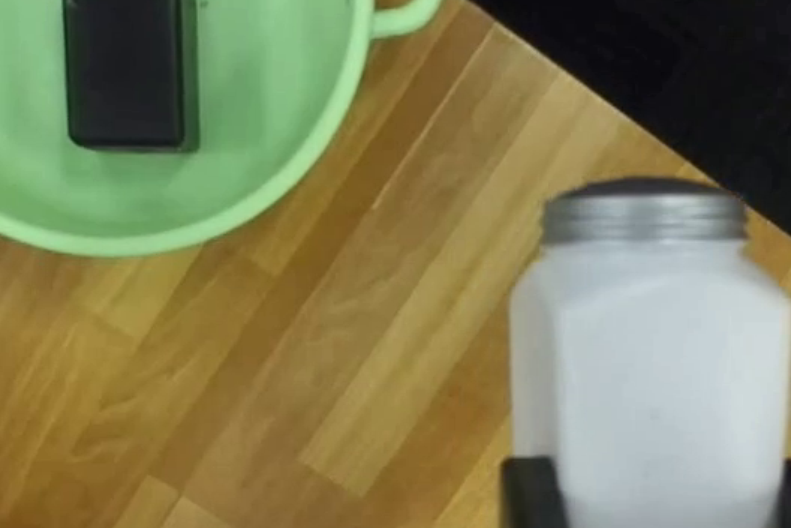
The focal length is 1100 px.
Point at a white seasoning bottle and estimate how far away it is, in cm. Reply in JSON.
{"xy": [652, 365], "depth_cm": 15.3}
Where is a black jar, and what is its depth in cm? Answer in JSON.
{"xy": [125, 51], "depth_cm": 33.5}
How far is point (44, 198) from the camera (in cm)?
36.6
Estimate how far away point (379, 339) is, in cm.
39.5
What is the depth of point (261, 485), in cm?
39.9
